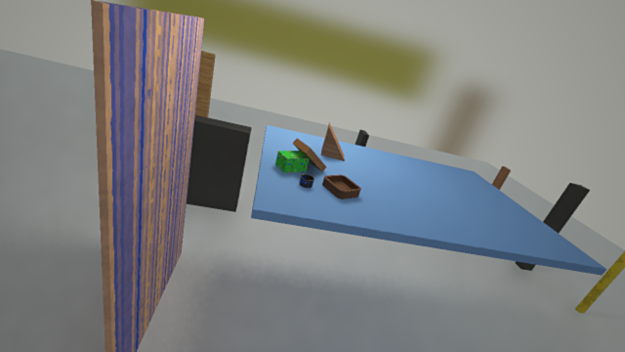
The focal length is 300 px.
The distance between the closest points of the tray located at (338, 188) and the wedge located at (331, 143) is 233 millimetres.
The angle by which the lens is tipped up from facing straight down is 66°.
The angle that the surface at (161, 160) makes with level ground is 90°.
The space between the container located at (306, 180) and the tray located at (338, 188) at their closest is 42 millimetres.
